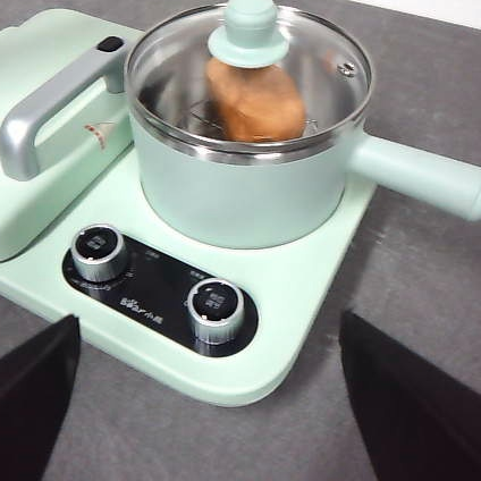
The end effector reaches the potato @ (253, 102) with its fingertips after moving 1.1 inches to the right, 0.7 inches up and 8.6 inches forward.
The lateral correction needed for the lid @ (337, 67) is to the right.
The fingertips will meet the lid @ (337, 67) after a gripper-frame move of 3.3 inches to the right, 1.4 inches up and 9.4 inches forward.
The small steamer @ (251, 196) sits 7.5 inches from the gripper's fingertips.
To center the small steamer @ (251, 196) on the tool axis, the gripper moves 1.0 inches to the right and 1.3 inches down.
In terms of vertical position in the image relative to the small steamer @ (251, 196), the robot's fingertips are further down.
